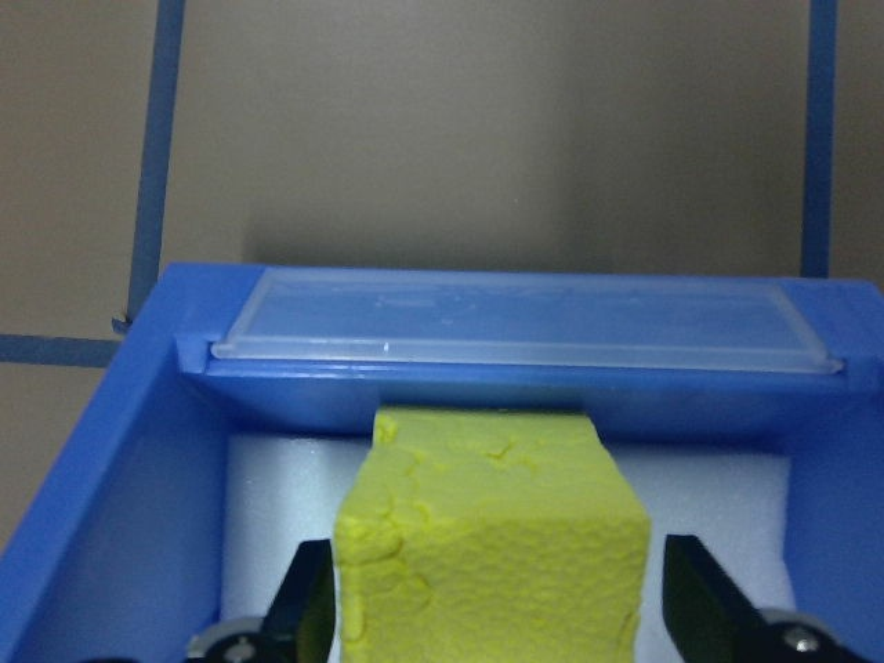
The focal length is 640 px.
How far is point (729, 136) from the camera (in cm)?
23.1
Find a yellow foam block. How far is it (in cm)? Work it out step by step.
Location: (492, 537)
Edges: (334, 534), (649, 534)
Size in pixels = 649 − 334 = 315 px
Real size ≈ 6.0 cm
Distance from the camera = focal length × real size ÷ size in pixels = 640 × 6.0 ÷ 315 = 12.2 cm
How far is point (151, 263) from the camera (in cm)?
23.1
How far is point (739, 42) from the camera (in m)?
0.23
